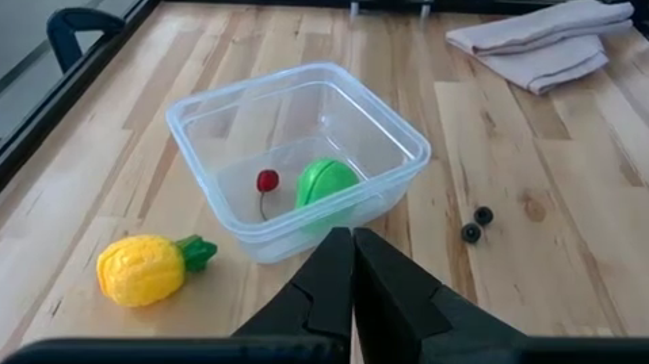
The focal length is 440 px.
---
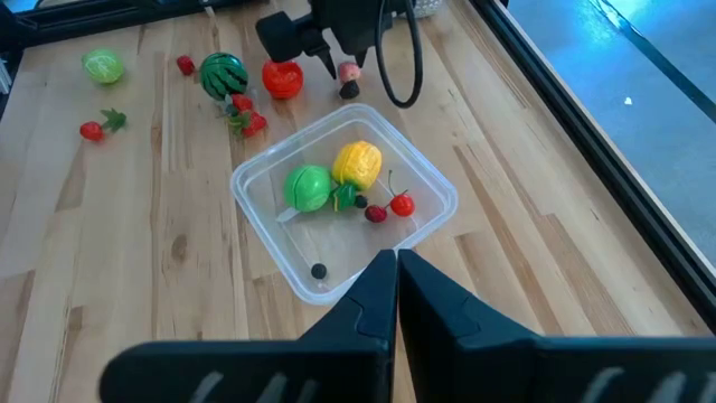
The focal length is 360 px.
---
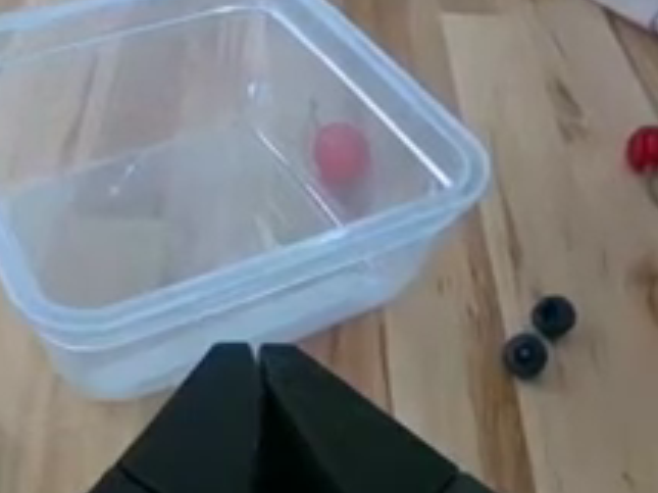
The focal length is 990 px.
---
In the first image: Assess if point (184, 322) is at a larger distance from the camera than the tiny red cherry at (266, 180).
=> nope
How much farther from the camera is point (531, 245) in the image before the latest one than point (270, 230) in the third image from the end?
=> 8 cm
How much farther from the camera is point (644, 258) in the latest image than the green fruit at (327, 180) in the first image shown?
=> 8 cm
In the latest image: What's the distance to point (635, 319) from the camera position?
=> around 39 cm
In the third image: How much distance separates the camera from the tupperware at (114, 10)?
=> around 40 cm
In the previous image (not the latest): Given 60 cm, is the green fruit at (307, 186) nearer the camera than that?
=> yep
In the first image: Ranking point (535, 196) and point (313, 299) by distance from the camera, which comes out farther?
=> point (535, 196)
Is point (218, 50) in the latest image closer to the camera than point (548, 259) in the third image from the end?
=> nope
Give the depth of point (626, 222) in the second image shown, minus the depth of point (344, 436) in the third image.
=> 30 cm
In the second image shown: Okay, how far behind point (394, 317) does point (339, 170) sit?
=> around 33 cm
